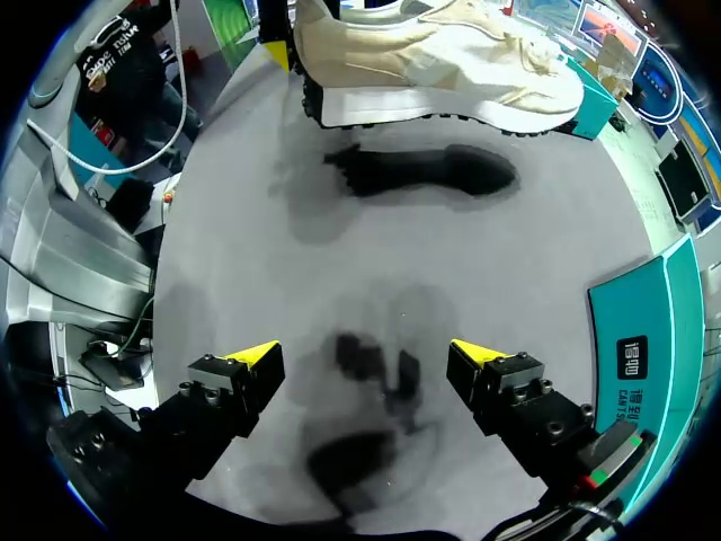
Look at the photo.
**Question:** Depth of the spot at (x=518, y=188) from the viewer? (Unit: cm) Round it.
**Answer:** 28cm

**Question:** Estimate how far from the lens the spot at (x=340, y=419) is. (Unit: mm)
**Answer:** 202mm

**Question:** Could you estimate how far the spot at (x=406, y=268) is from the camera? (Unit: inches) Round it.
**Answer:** 10in

